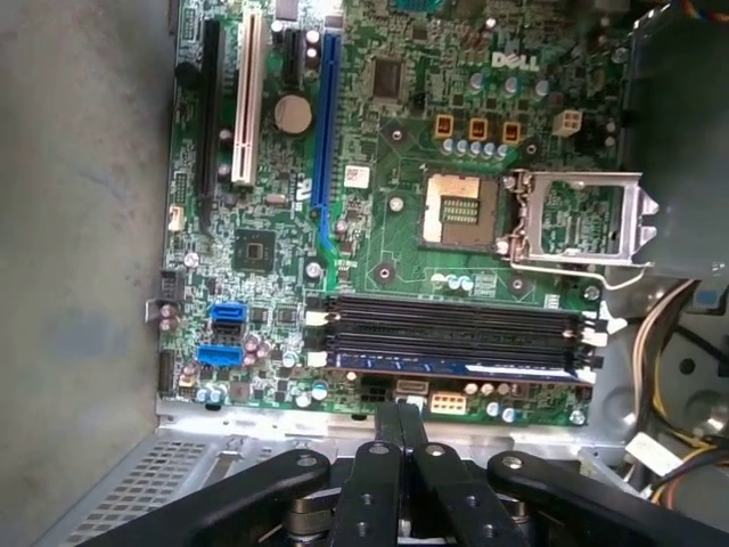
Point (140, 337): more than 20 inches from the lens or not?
Nope

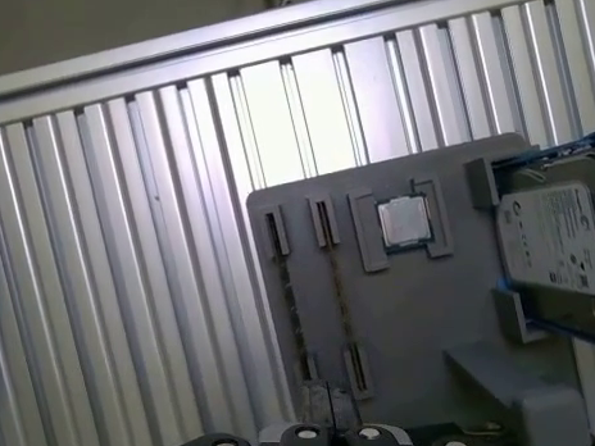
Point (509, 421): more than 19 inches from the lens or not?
Nope

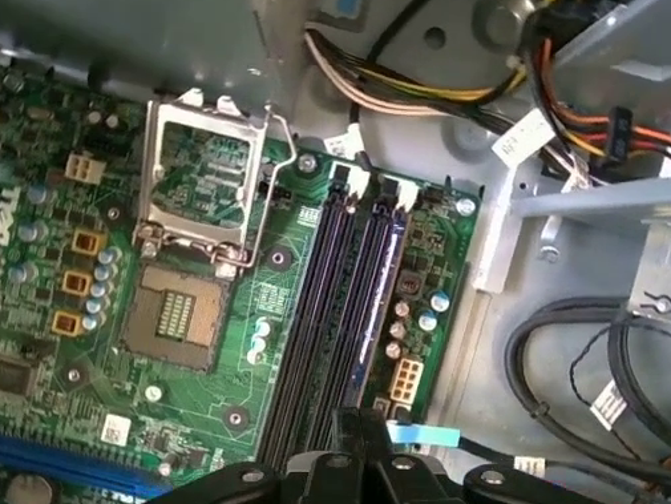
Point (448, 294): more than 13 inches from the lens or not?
Nope

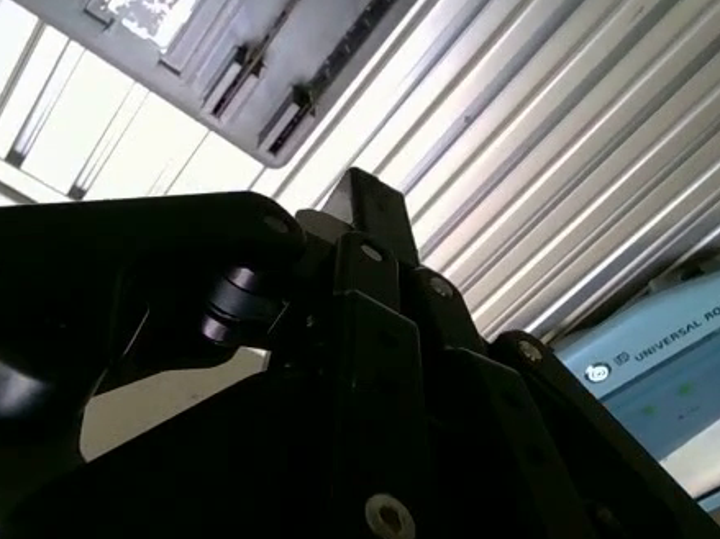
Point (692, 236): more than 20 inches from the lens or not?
Nope

